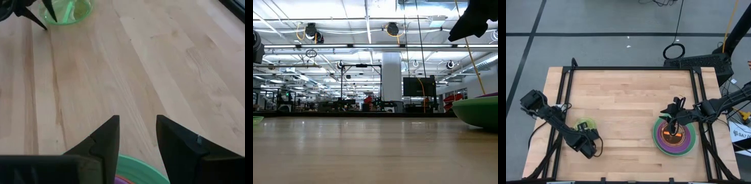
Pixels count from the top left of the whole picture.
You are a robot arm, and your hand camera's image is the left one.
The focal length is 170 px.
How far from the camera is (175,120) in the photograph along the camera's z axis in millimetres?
298

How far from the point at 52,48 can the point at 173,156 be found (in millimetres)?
398

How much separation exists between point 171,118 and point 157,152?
0.067m

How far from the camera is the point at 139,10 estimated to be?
1.524ft

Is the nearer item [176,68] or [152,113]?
[152,113]

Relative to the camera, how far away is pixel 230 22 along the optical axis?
429mm

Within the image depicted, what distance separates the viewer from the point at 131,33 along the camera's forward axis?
0.417m

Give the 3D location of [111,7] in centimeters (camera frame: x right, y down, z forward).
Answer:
(-3.2, -24.2, 47.4)

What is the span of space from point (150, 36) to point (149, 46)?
34 millimetres

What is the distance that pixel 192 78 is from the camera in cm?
34.3

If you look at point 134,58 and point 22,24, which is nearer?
point 134,58

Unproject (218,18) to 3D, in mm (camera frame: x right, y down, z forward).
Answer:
(255, -194, 437)

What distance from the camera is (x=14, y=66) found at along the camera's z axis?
37.2cm

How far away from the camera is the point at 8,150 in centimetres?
27.6

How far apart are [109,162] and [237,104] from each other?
13.05 inches

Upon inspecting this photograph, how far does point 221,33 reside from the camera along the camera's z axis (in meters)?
0.411

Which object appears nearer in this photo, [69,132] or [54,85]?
[69,132]
